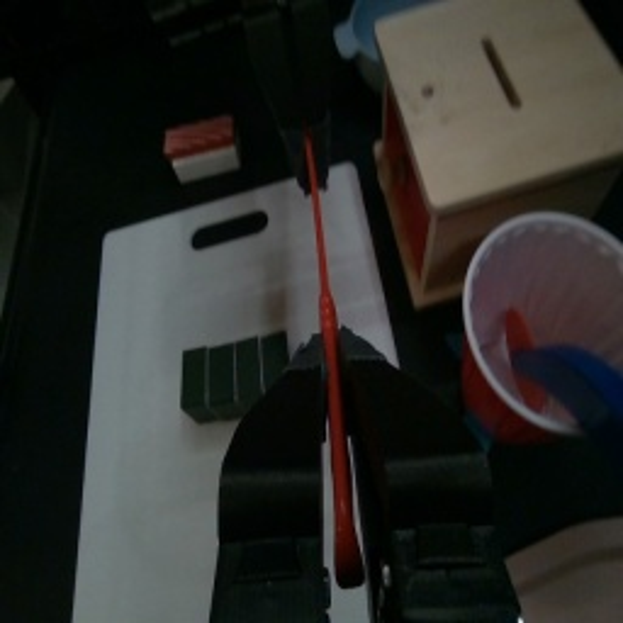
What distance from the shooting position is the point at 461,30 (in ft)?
0.980

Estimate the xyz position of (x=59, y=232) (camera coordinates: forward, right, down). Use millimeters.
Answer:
(441, -298, -70)

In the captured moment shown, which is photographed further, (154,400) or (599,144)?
(154,400)

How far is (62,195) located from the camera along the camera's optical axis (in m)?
0.465

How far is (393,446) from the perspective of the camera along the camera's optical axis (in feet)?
0.248

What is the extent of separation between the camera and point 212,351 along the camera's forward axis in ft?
1.041

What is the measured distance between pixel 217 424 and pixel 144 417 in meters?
0.070

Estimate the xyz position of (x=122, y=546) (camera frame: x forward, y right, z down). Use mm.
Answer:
(301, -153, 140)

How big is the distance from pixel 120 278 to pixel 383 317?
0.909 ft

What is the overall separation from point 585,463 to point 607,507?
0.078 feet

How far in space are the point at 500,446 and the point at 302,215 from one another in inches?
9.68

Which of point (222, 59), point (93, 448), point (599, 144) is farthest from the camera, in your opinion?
point (222, 59)

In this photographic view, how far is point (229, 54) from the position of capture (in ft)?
1.743

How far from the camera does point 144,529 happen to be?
30.4 cm

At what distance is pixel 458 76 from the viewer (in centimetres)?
28.0

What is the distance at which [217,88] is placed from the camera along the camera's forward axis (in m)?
0.505

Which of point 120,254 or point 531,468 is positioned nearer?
point 531,468

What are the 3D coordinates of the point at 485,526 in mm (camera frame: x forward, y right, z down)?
(72, 33, 31)

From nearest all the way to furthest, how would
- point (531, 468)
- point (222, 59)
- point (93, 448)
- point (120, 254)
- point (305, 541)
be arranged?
point (305, 541), point (531, 468), point (93, 448), point (120, 254), point (222, 59)

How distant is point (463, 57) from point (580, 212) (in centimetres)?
12.3

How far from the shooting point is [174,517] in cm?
30.5

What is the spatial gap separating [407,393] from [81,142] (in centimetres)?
55.6

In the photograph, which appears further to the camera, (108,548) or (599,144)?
(108,548)
